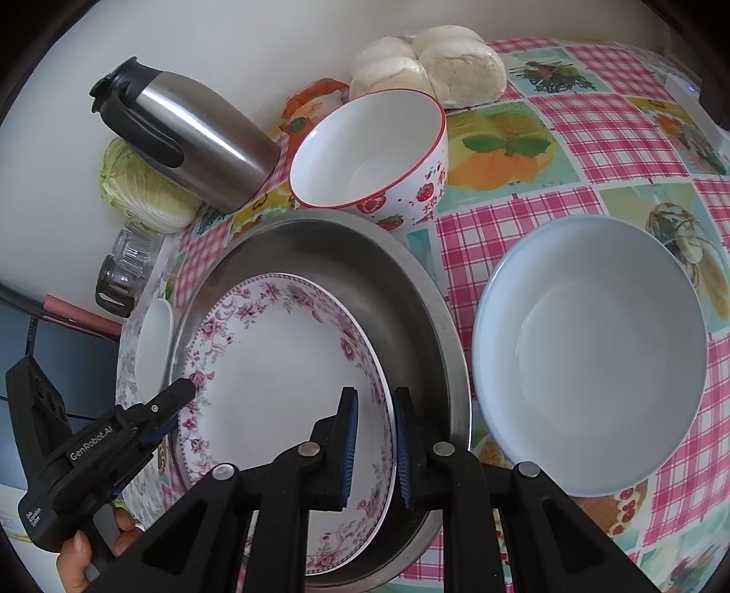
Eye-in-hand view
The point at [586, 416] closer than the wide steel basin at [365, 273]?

yes

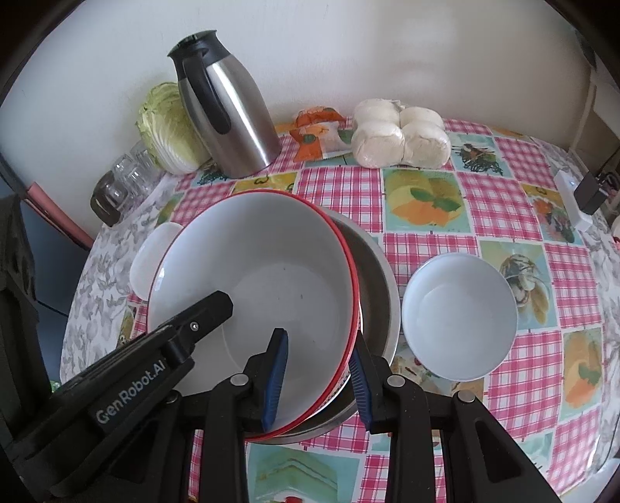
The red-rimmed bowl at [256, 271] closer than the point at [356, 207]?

yes

